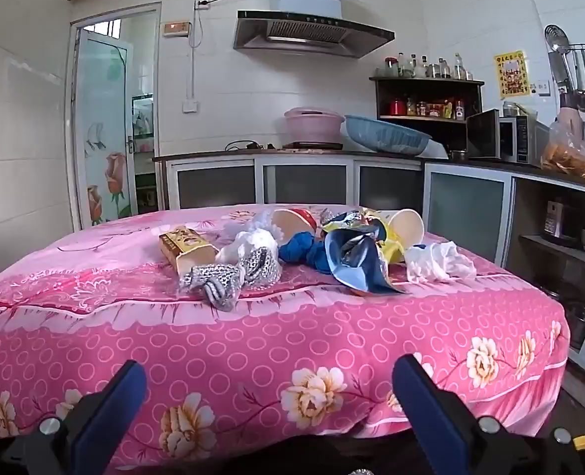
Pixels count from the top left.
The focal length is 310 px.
The point at column 356, row 189 — depth (m)? Format: JSON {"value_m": 1.57}
Calculate the distance from the point at column 400, row 193 to the point at column 156, row 370. Give it in m. Format: JSON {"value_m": 1.69}
Which is closer: the point at column 322, row 417, the point at column 386, row 65? Format: JSON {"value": "point at column 322, row 417"}
Please report the distance between the lens and the point at column 178, row 173. Give it in m. Format: JSON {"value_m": 1.35}
Estimate the depth separation of the point at column 400, row 193 relative to the point at column 469, row 338. Give it in m. Format: JSON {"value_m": 1.44}
I'm wondering how far the point at column 386, row 65 is from the point at column 469, row 338. Give it in m. Format: JSON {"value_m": 2.31}
Tell me the distance from the viewpoint to the point at column 156, row 370. Give it in m. Format: JSON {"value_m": 0.19}
